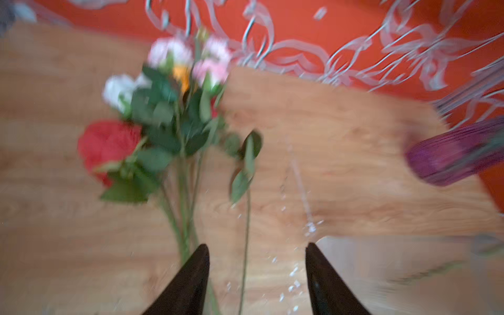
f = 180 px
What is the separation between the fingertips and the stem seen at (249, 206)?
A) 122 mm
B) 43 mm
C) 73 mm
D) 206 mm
D) 206 mm

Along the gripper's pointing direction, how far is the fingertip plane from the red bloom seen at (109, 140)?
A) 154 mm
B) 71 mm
A) 154 mm

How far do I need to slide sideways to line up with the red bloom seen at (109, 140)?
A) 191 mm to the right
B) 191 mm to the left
B) 191 mm to the left

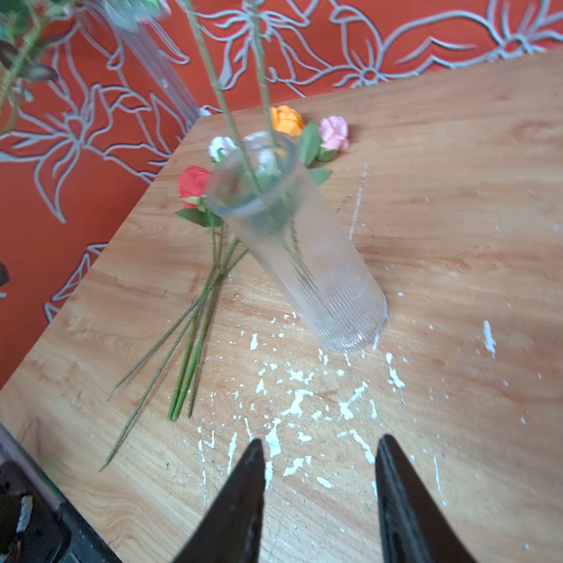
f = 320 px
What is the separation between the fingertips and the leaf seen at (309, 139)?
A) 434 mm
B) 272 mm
A) 434 mm

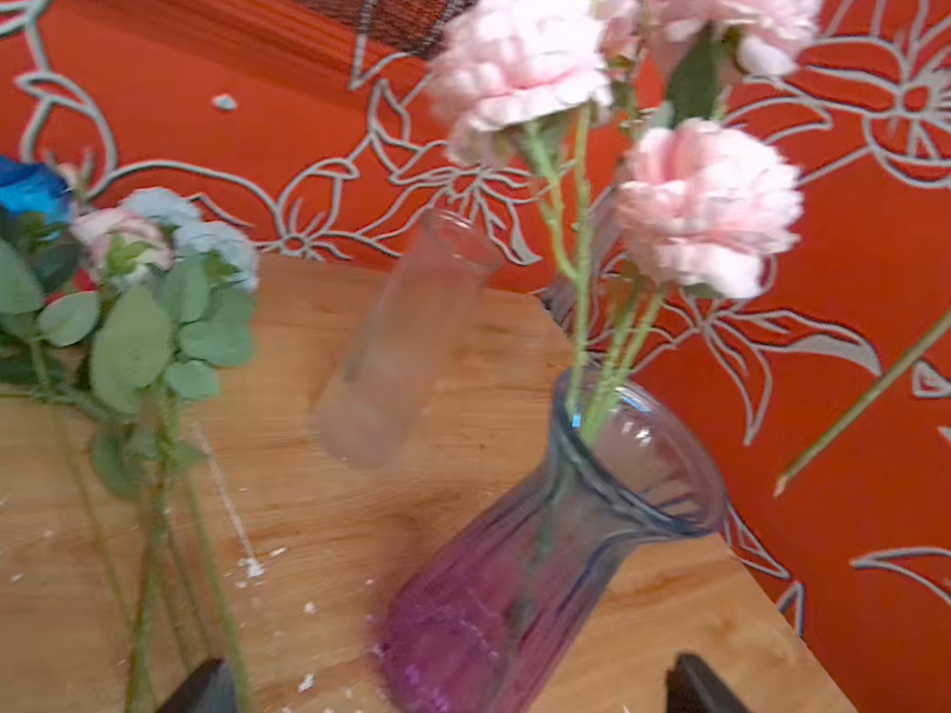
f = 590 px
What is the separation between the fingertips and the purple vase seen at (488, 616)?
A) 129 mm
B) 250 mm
B) 250 mm

